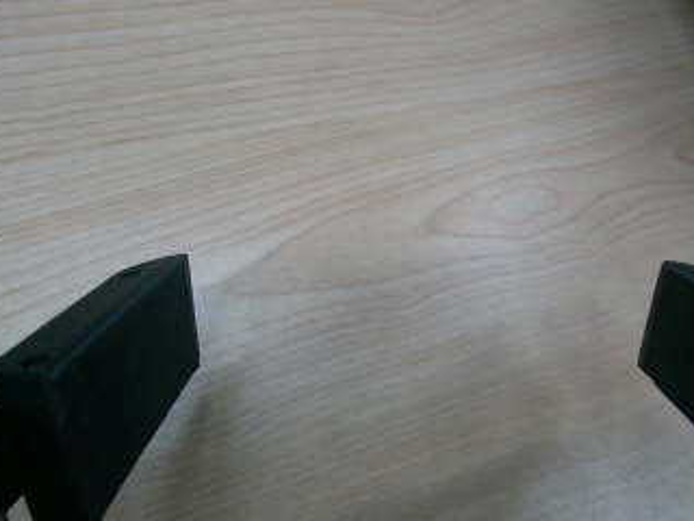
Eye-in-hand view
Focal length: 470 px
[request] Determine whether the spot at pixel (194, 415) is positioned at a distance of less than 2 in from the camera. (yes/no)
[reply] No
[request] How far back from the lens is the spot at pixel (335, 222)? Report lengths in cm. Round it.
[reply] 13
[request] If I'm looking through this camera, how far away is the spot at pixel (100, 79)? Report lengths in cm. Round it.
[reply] 15
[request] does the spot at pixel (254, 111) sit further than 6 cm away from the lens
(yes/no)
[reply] Yes
